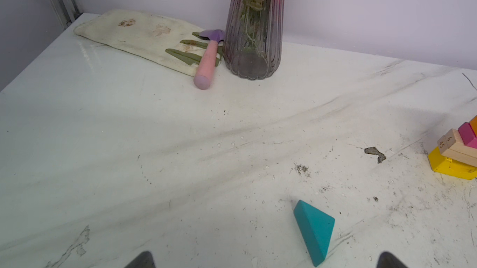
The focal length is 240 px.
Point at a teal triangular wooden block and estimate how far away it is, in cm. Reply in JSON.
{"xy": [315, 221], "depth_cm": 23.9}
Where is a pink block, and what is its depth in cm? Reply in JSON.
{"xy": [471, 140], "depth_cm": 29.6}
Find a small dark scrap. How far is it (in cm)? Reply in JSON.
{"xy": [371, 150], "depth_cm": 35.3}
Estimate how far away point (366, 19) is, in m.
0.509
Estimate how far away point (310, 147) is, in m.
0.338
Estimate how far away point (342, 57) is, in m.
0.513
